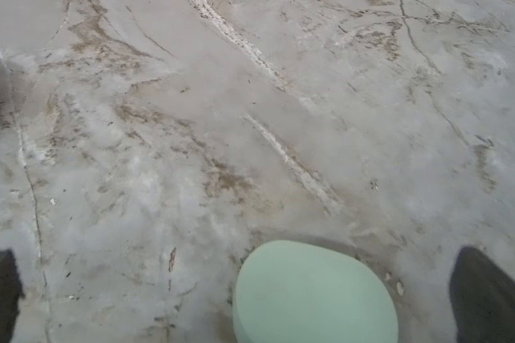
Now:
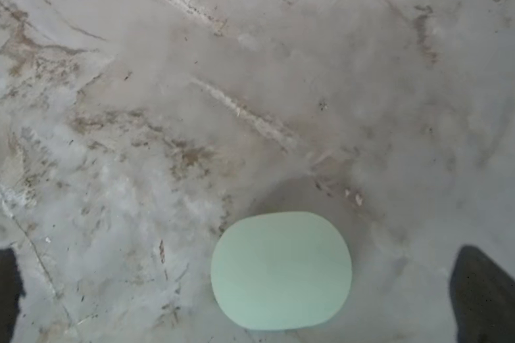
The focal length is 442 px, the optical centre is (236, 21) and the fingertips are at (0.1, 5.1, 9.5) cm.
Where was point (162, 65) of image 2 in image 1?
[221, 94]
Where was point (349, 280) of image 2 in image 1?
out of view
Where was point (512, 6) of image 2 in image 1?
out of view
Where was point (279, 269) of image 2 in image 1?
[315, 304]
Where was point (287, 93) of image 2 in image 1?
[338, 161]
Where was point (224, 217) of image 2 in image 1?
[249, 250]
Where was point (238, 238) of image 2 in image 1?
[275, 256]
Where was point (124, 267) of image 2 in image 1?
[125, 259]
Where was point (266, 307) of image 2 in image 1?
[293, 339]
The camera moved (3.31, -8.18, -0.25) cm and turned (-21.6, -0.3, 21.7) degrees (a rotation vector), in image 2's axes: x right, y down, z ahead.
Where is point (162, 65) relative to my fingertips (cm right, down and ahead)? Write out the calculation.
Same point in image 1: (221, 94)
Lens distortion: small
Corrected for the turn = (221, 94) rotated by (21.6, 0.3, -21.7) degrees = (220, -71)
Disparity in y = -71 − 65 = -136 px
Pixels from centre = -71 − 21 = -92 px
Depth = (focal length × move down − pixels from centre × move ahead) / disparity = (442 × (-8.18) − (-92) × (-0.25)) / (-136) = (-3615.56 − 23) / (-136) = -3638.56 / (-136) = 26.8 cm
Right of the camera ≈ -4.5 cm
Down from the camera ≈ 2.5 cm
Offset = (right, down, depth) − fingertips = (-4.5, 2.5, 26.8) − (0.1, 5.1, 9.5) = (-4.6, -2.6, 17.3) cm
Between the fingers? no
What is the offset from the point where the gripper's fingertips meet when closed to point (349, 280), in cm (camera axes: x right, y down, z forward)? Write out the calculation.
Same point in image 1: out of view, so can't triangulate
Depth ≈ 17.9 cm
Right of the camera ≈ 4.6 cm
Down from the camera ≈ 9.8 cm
Offset = (right, down, depth) − fingertips = (4.6, 9.8, 17.9) − (0.1, 5.1, 9.5) = (4.5, 4.7, 8.4) cm
Between the fingers? no
